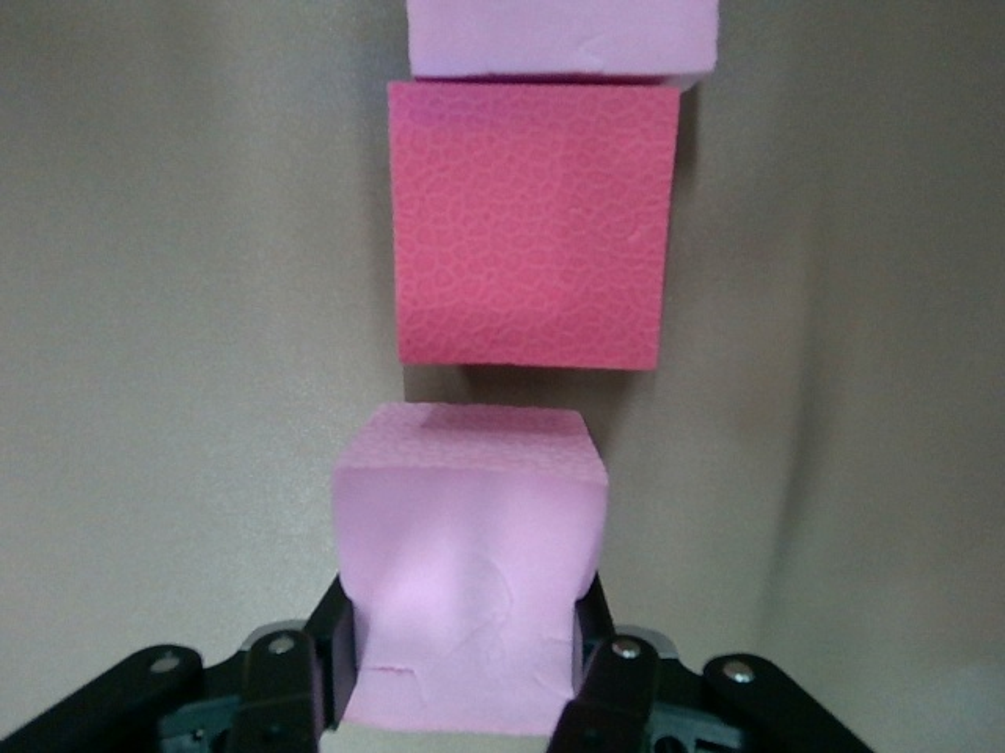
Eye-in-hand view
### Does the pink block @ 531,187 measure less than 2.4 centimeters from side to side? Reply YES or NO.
NO

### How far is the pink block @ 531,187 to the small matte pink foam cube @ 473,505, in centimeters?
roughly 6.8 centimeters

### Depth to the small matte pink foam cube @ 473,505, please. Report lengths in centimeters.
roughly 12.7 centimeters

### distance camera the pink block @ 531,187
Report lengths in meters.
roughly 0.127 meters

